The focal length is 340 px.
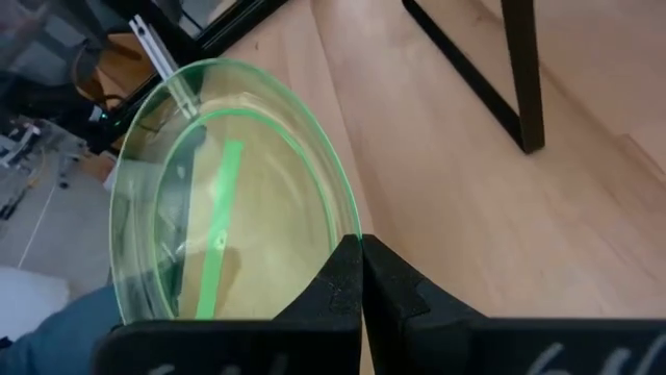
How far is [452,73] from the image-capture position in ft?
0.817

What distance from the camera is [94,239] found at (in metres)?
2.521

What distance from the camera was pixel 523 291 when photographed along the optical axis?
16.3 centimetres

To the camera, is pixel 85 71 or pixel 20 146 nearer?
pixel 85 71

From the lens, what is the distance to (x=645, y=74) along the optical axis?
0.176 meters

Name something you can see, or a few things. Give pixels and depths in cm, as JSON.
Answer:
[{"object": "black shelf leg", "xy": [520, 73], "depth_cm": 14.5}]

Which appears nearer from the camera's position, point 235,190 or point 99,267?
point 235,190

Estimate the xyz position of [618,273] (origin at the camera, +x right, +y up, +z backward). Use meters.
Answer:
(0.126, -0.037, -0.146)

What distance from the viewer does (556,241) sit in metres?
0.165

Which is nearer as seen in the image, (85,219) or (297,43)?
(297,43)

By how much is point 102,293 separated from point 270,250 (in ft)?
1.974

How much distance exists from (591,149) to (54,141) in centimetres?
446.6

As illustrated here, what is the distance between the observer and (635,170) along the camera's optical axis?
0.525 feet

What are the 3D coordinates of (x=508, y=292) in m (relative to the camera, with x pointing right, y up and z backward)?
(0.088, -0.051, -0.166)

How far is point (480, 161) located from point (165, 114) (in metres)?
0.174

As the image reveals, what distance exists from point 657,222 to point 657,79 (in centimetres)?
7.9

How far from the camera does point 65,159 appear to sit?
137.60 inches

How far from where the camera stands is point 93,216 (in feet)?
8.961
